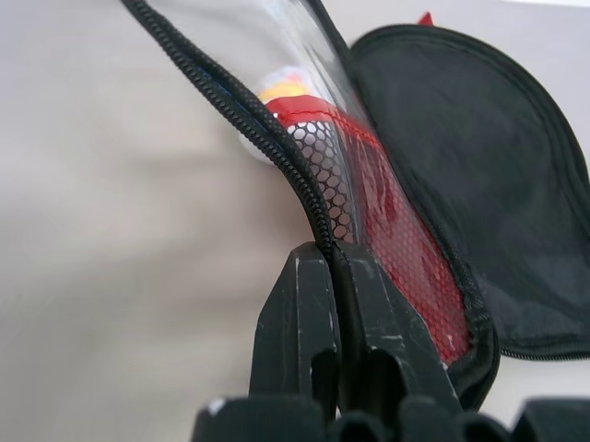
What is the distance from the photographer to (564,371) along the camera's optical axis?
19.7cm

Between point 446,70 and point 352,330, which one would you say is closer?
point 352,330

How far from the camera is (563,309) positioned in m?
0.214

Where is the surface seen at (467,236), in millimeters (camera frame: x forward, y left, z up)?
(222, -106, -8)

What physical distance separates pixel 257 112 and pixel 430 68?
10.19 inches

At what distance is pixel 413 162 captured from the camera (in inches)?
9.39

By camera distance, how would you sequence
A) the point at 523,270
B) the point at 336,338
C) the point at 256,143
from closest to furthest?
the point at 336,338 → the point at 256,143 → the point at 523,270

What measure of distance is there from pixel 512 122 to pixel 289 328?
29.4 cm

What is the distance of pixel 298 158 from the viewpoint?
3.44 inches

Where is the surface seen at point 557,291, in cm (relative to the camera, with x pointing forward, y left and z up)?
(22.0, -16.1, -4.2)

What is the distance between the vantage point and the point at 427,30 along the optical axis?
0.309 m

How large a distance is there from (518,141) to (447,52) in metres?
0.097

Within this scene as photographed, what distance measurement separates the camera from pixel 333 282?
0.258 feet

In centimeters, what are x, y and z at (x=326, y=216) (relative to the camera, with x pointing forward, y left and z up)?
(8.9, -0.8, 0.1)

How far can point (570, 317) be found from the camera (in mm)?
211

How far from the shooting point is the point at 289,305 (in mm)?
67

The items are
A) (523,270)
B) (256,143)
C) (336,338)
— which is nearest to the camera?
(336,338)

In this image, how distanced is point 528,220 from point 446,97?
110mm

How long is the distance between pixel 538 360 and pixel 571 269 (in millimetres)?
72

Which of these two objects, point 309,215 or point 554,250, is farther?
point 554,250

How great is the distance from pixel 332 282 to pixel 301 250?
0.037 feet

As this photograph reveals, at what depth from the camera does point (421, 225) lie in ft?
0.666

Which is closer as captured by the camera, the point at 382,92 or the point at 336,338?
the point at 336,338
